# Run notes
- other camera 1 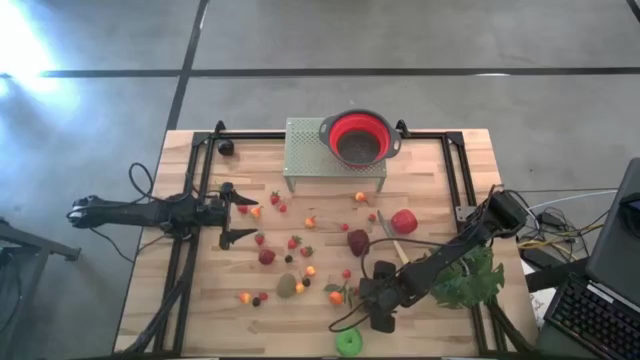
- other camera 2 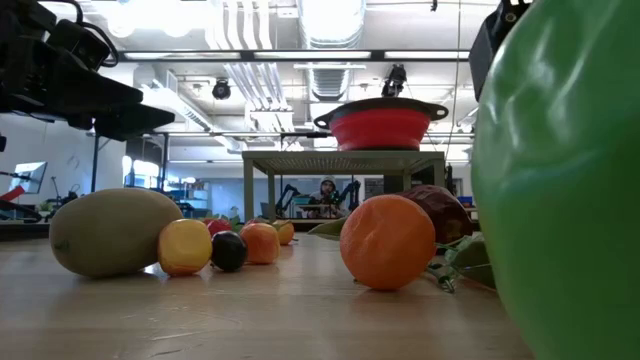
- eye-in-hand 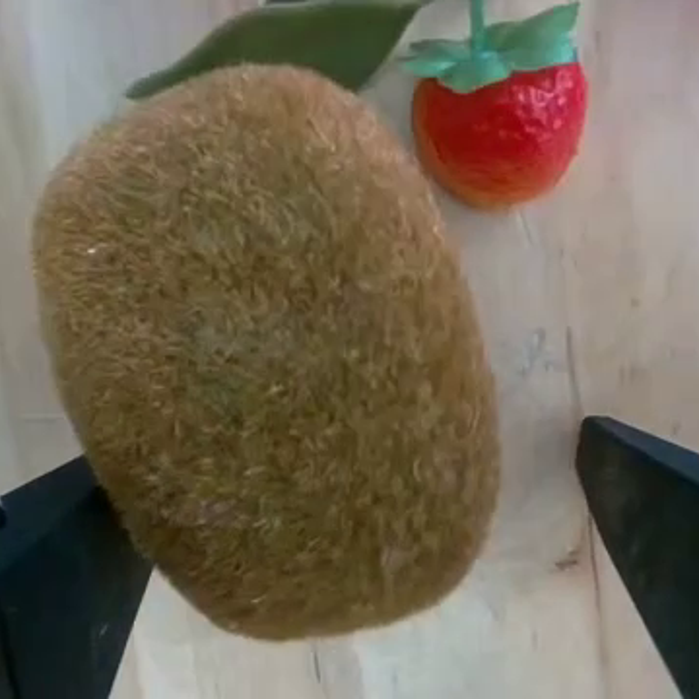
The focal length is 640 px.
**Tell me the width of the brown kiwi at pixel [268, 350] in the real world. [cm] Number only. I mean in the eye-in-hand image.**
4.7

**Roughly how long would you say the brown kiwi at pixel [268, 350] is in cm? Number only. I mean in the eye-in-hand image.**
6.7

